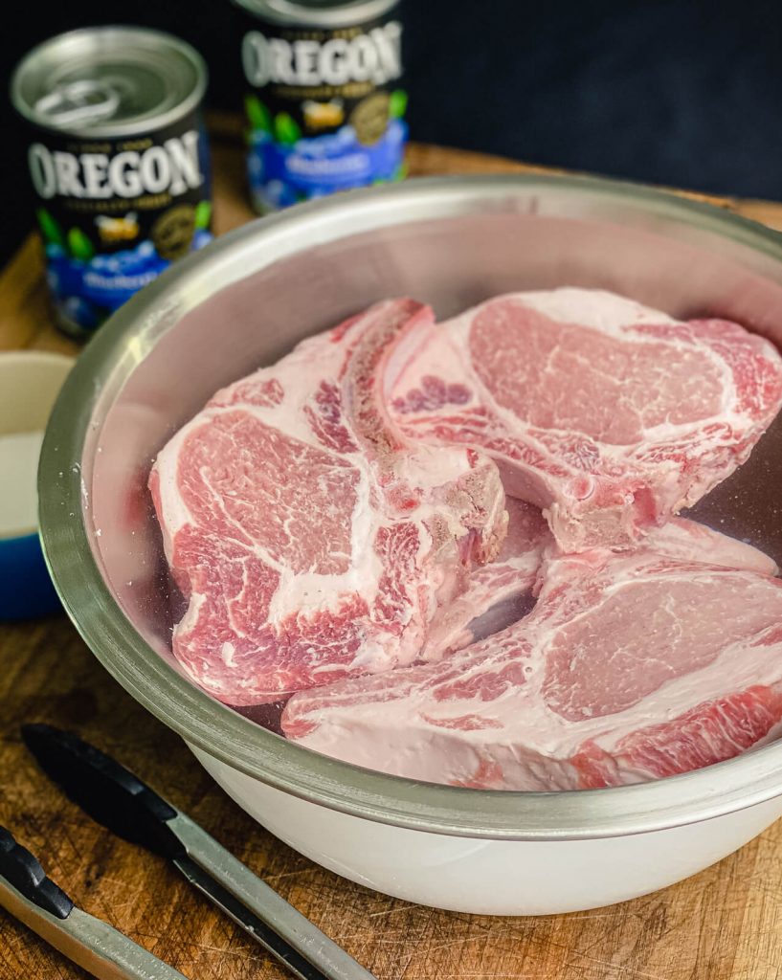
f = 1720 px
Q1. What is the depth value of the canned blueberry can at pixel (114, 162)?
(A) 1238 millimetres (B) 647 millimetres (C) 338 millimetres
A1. (B) 647 millimetres

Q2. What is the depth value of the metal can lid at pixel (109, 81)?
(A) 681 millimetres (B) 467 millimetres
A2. (A) 681 millimetres

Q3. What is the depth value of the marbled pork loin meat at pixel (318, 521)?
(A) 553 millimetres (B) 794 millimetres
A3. (A) 553 millimetres

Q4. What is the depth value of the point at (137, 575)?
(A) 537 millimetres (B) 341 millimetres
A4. (A) 537 millimetres

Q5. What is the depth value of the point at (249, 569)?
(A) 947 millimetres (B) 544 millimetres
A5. (B) 544 millimetres

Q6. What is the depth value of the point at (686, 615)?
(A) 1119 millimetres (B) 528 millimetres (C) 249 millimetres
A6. (B) 528 millimetres

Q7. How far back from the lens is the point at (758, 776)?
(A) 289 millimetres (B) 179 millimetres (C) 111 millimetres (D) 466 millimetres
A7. (D) 466 millimetres

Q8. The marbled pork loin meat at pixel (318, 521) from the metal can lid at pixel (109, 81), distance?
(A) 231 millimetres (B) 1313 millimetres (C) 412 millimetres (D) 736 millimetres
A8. (A) 231 millimetres

